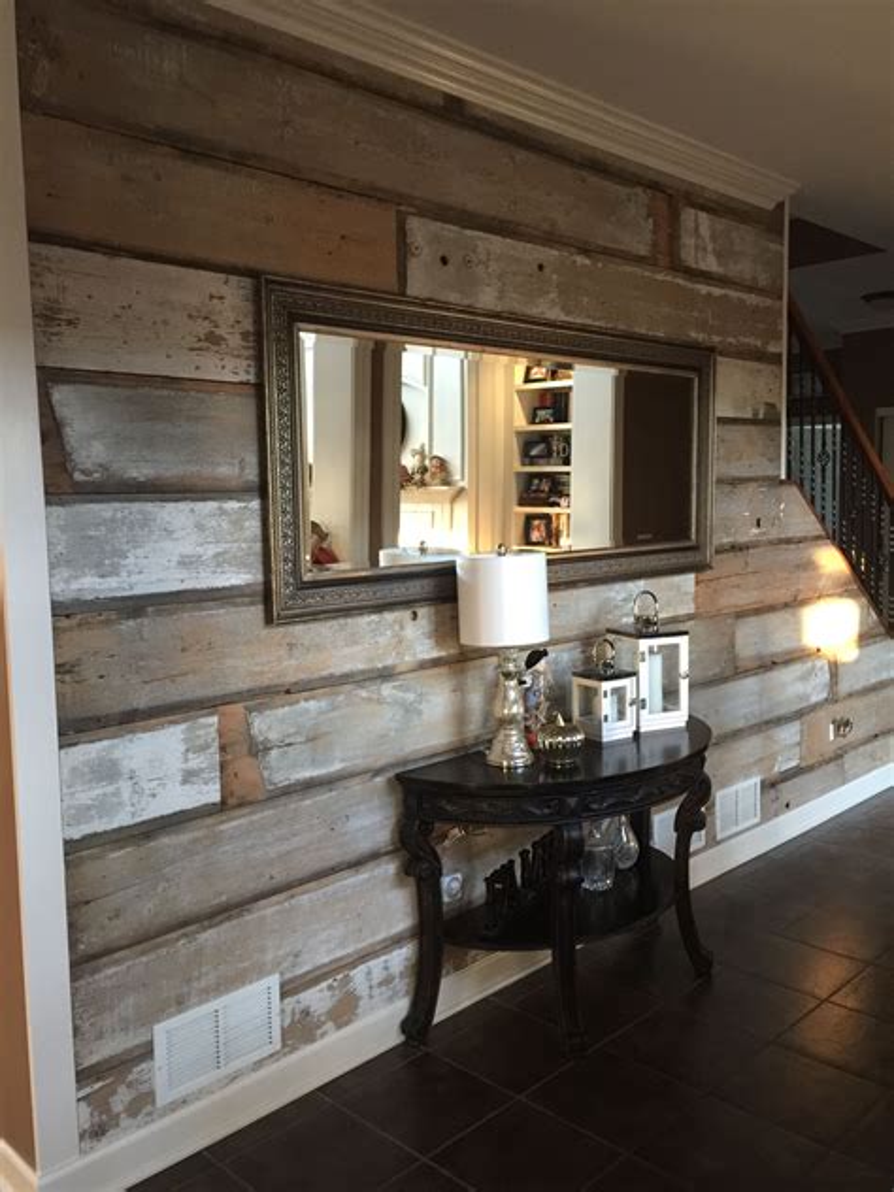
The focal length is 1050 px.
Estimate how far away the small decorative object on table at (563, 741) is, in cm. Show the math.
Edges: (557, 711), (557, 771)
True span ≈ 16.2 cm
Span in the image = 771 − 711 = 60 px
Distance = focal length × true span ÷ span in the image = 1050 × 16.2 ÷ 60 = 283.5 cm
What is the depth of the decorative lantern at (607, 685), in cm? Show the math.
Edges: (605, 635), (605, 743)
True span ≈ 31.7 cm
Span in the image = 743 − 635 = 108 px
Distance = focal length × true span ÷ span in the image = 1050 × 31.7 ÷ 108 = 308.2 cm
